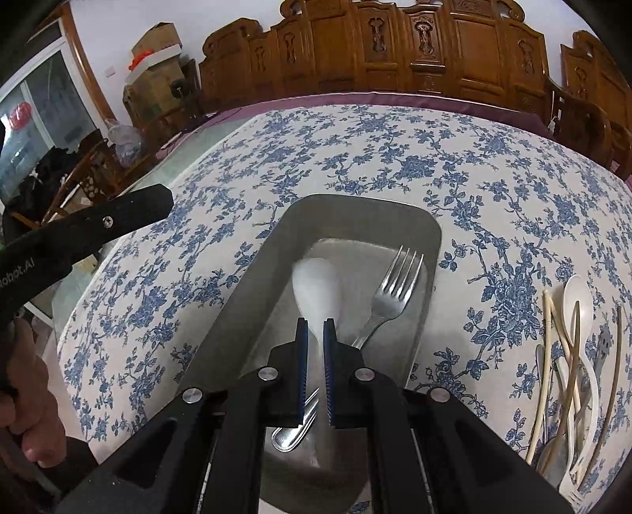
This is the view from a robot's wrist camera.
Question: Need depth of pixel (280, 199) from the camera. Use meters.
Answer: 0.299 meters

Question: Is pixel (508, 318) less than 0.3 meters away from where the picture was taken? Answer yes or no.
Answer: Yes

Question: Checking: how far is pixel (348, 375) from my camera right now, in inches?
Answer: 3.2 inches

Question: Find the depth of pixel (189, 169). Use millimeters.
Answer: 475 millimeters

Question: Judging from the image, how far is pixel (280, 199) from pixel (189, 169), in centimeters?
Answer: 33.2 centimeters

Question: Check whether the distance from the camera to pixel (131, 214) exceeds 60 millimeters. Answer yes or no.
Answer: Yes

